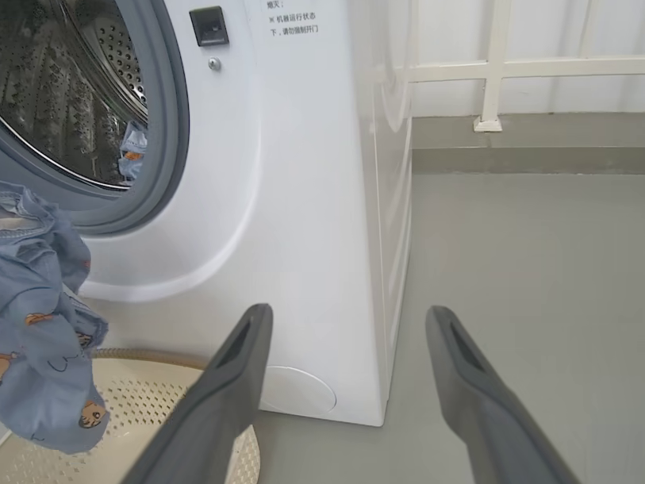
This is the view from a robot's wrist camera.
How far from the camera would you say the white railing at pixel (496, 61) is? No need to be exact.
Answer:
87 cm
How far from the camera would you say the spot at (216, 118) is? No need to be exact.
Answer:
29 cm
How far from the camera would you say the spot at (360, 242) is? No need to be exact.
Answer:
30 cm
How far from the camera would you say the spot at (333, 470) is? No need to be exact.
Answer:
46 cm
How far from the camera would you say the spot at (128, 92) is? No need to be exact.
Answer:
60 cm
